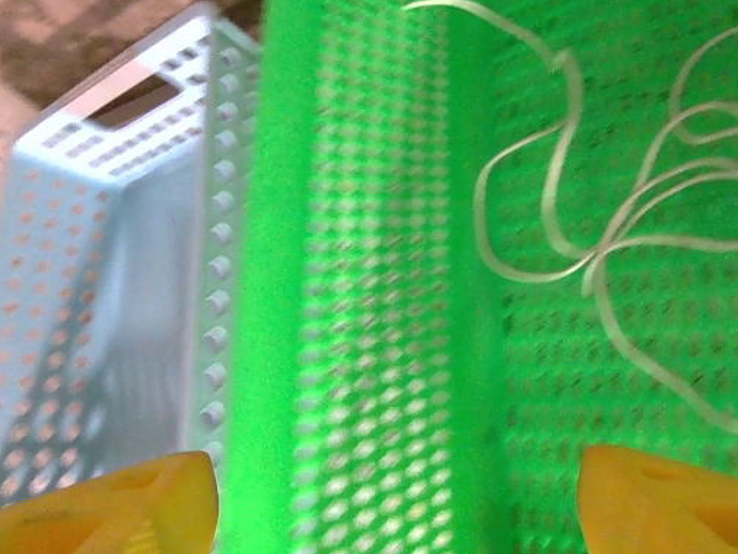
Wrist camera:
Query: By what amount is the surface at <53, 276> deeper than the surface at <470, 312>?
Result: 152 mm
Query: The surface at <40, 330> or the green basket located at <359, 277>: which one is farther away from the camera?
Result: The surface at <40, 330>
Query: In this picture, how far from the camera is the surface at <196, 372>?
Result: 218 mm
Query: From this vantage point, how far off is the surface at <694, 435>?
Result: 178 mm
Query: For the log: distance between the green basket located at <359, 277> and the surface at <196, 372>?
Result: 73 mm
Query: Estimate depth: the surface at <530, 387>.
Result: 214 mm
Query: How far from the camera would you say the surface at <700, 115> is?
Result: 193 mm
